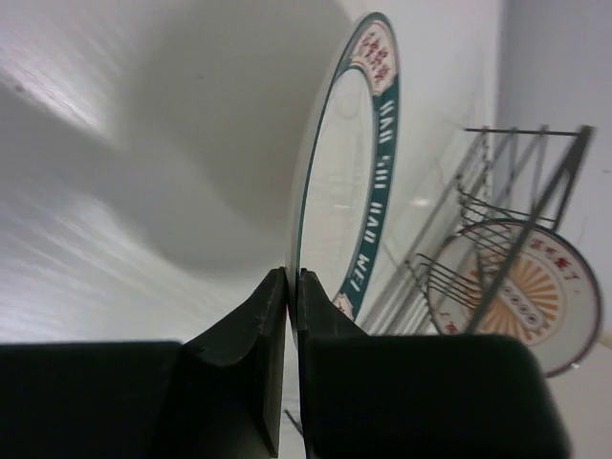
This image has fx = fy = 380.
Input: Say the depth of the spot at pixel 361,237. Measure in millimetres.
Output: 245 millimetres
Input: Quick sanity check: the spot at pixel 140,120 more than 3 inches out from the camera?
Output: yes
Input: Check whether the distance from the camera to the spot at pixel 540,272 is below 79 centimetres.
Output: yes
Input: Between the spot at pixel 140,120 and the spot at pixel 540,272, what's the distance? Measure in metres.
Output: 0.499 metres
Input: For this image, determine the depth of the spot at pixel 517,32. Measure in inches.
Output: 16.1 inches
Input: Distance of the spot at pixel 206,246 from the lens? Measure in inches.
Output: 7.6 inches
